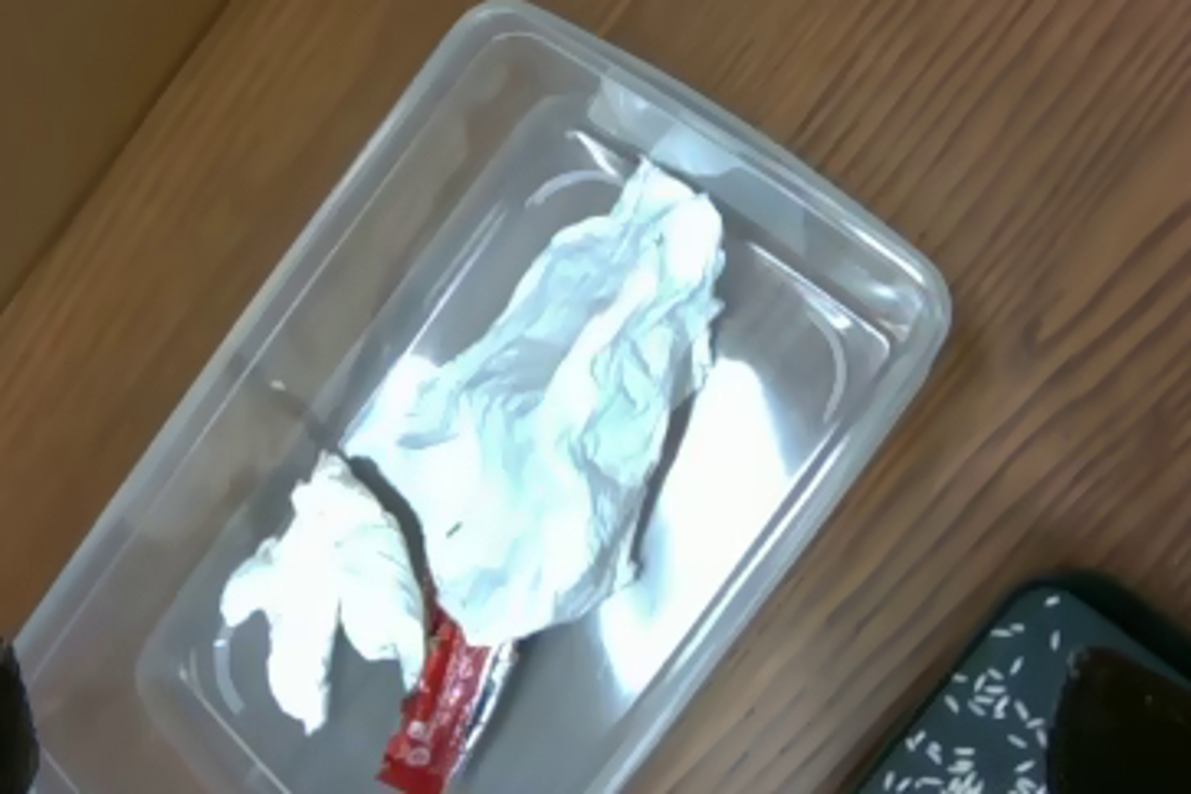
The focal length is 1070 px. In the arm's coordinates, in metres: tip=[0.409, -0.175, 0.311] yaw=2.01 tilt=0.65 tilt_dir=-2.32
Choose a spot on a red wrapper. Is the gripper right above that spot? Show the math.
Red wrapper: pixel (447, 710)
Spot straight below the gripper: (774, 540)
Error right in the image ≈ -0.116 m
Error up in the image ≈ -0.061 m
Image right, in the arm's axes = (cos(yaw), sin(yaw)) = (cos(2.01), sin(2.01)) = (-0.425, 0.905)
Image up, in the arm's axes = (-sin(yaw), cos(yaw)) = (-0.905, -0.425)
Move = error right × image right + error up × image up = -0.116 × (-0.425, 0.905) + (-0.061) × (-0.905, -0.425) = (0.105, -0.079) m
Goal = tip + move = (0.409, -0.175) + (0.105, -0.079) = (0.514, -0.254) m
Length of the move = √(0.105² + (-0.079)²) = 0.131 m
Lined up (within 0.02 m)? 0.131 ≥ 0.02, so no
